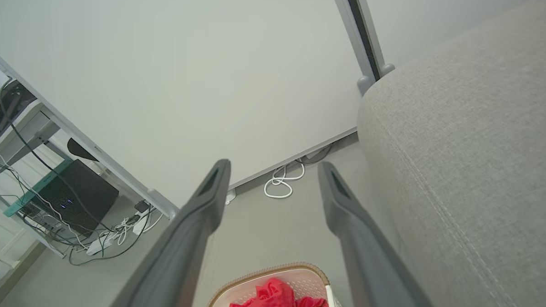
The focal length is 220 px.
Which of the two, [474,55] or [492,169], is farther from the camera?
[474,55]

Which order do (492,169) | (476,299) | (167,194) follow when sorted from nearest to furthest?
1. (476,299)
2. (492,169)
3. (167,194)

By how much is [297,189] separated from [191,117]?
1.513 ft

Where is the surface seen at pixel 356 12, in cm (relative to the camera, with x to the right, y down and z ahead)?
(22.8, -38.5, 59.8)

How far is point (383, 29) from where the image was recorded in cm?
61.6

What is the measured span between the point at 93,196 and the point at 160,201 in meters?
1.30

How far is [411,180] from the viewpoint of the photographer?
0.25m

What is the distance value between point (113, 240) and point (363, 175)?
1505mm

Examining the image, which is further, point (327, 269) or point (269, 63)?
point (269, 63)

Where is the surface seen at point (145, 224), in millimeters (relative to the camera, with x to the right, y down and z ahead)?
(-735, 411, 1274)

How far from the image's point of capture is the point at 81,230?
1529 millimetres

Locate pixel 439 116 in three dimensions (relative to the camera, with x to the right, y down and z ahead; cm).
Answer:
(19.8, -4.4, 25.7)

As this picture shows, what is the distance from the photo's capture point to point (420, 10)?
1.918ft

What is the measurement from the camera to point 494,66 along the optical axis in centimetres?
25.3

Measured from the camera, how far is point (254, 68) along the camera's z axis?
68.4cm

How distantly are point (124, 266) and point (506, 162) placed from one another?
1.41 metres

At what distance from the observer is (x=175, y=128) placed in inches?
31.56

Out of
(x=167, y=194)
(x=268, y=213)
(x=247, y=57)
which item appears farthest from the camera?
(x=167, y=194)

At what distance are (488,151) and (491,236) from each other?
8.0cm

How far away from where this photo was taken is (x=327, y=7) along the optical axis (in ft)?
1.94

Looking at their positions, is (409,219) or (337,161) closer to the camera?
(409,219)

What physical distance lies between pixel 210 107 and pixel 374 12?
0.56 m

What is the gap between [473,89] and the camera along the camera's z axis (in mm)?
249
